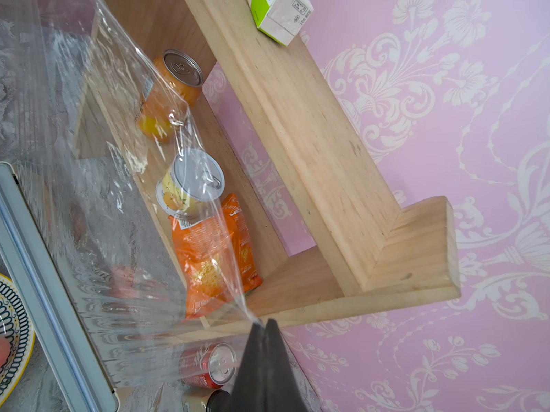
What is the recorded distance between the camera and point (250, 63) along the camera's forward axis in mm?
186

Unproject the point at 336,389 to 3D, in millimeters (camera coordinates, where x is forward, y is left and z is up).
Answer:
(600, -152, -431)

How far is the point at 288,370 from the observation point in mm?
71

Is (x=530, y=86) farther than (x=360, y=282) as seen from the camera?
Yes

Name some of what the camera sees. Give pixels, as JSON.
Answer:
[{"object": "plastic wrap", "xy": [110, 214]}]

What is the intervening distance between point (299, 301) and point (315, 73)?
264 millimetres

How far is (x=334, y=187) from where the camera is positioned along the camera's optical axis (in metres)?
0.201

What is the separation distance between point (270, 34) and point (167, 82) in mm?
133

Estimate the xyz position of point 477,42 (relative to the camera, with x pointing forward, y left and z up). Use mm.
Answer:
(299, -251, 190)

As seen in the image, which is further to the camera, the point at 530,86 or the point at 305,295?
the point at 530,86

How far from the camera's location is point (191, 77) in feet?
0.940

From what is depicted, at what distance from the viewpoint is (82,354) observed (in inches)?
12.25

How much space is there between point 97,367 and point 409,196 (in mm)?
522

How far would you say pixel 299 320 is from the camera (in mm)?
202

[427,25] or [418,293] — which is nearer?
[418,293]

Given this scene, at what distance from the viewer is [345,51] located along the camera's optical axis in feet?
1.228

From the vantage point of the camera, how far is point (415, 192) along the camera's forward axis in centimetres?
37.9

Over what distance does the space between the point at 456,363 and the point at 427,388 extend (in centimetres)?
8.6
